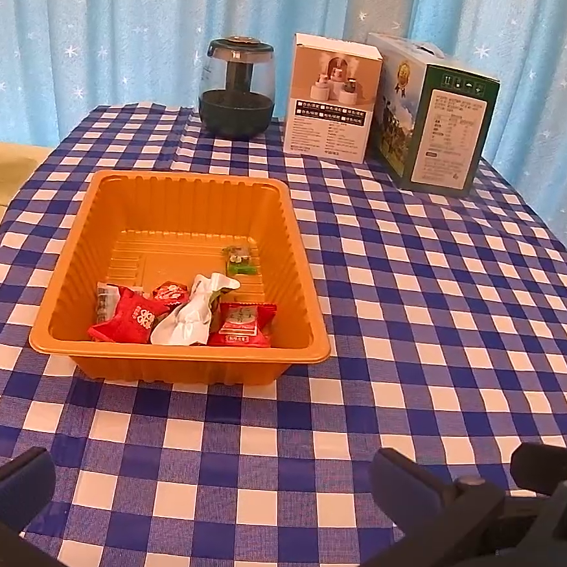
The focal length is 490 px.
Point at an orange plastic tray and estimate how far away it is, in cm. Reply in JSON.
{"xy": [110, 235], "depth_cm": 50.6}
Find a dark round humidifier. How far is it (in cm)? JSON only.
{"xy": [236, 89], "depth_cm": 71.7}
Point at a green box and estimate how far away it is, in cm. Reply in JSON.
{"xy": [436, 118], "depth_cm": 59.0}
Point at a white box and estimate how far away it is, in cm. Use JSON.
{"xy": [333, 98], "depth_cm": 66.5}
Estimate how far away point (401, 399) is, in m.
0.394
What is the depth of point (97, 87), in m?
1.083
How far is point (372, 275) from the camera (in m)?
0.518
